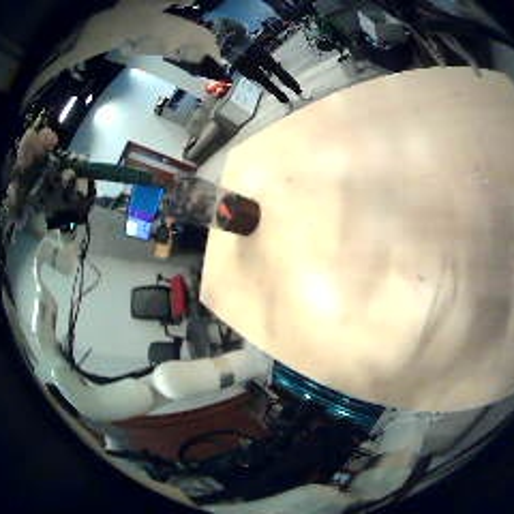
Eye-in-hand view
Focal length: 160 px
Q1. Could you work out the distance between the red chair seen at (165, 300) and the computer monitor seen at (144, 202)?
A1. About 123.4 centimeters

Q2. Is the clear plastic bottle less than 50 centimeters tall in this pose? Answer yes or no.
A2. Yes

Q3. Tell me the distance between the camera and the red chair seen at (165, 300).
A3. About 163.5 centimeters

